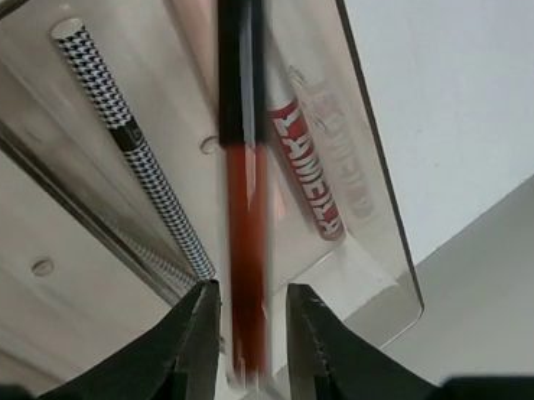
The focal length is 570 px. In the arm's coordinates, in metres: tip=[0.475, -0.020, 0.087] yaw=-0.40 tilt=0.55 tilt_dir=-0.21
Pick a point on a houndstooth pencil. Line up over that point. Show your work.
Houndstooth pencil: at (132, 159)
Spot straight below the gripper: (146, 153)
Error right in the image ≈ -0.006 m
Error up in the image ≈ -0.002 m
Image right, in the arm's axes = (cos(yaw), sin(yaw)) = (cos(-0.40), sin(-0.40)) = (0.921, -0.389)
Image up, in the arm's axes = (-sin(yaw), cos(yaw)) = (0.389, 0.921)
Move = error right * image right + error up * image up = -0.006 * (0.921, -0.389) + (-0.002) * (0.389, 0.921) = (-0.006, 0.000) m
New position = tip + move = (0.475, -0.020) + (-0.006, 0.000) = (0.469, -0.020) m
Length of the move = sqrt((-0.006)^2 + 0.000^2) = 0.006 m
Already lined up (within 0.02 m)? 0.006 < 0.02, so yes
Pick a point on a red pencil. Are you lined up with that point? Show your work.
Red pencil: at (241, 159)
Spot straight below the gripper: (146, 153)
Error right in the image ≈ 0.002 m
Error up in the image ≈ 0.038 m
Image right, in the arm's axes = (cos(yaw), sin(yaw)) = (cos(-0.40), sin(-0.40)) = (0.921, -0.389)
Image up, in the arm's axes = (-sin(yaw), cos(yaw)) = (0.389, 0.921)
Move = error right * image right + error up * image up = 0.002 * (0.921, -0.389) + 0.038 * (0.389, 0.921) = (0.017, 0.034) m
New position = tip + move = (0.475, -0.020) + (0.017, 0.034) = (0.492, 0.014) m
Length of the move = sqrt(0.017^2 + 0.034^2) = 0.038 m
Lined up (within 0.02 m)? 0.038 >= 0.02, so no
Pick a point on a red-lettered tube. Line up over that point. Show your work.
Red-lettered tube: at (308, 166)
Spot straight below the gripper: (146, 153)
Error right in the image ≈ 0.063 m
Error up in the image ≈ -0.028 m
Image right, in the arm's axes = (cos(yaw), sin(yaw)) = (cos(-0.40), sin(-0.40)) = (0.921, -0.389)
Image up, in the arm's axes = (-sin(yaw), cos(yaw)) = (0.389, 0.921)
Move = error right * image right + error up * image up = 0.063 * (0.921, -0.389) + (-0.028) * (0.389, 0.921) = (0.047, -0.050) m
New position = tip + move = (0.475, -0.020) + (0.047, -0.050) = (0.522, -0.070) m
Length of the move = sqrt(0.047^2 + (-0.050)^2) = 0.069 m
Already lined up (within 0.02 m)? 0.069 >= 0.02, so no
